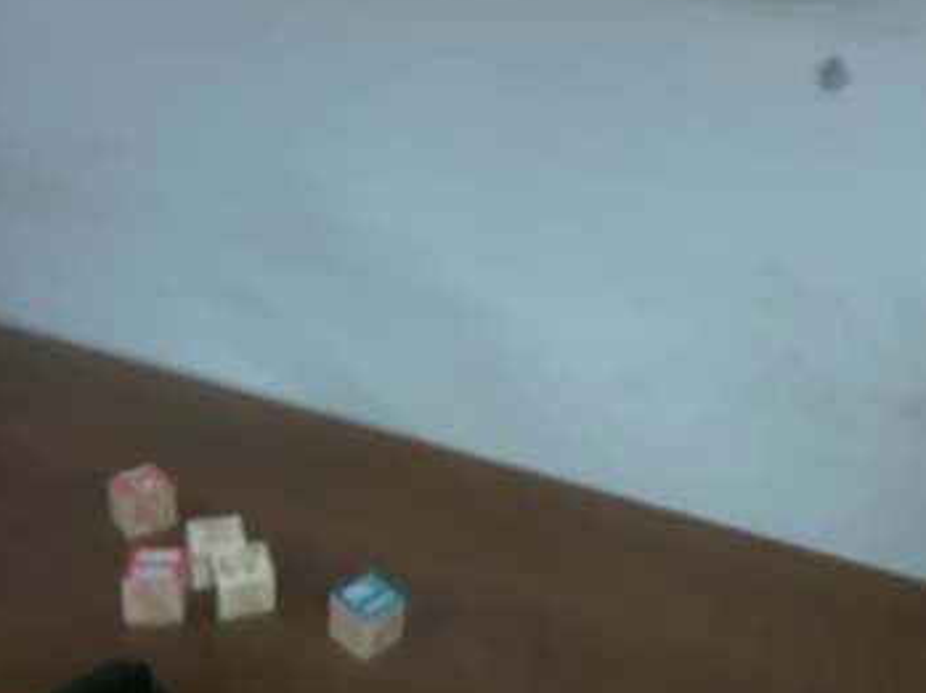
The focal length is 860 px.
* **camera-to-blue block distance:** 48.0 centimetres
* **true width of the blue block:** 4.3 centimetres
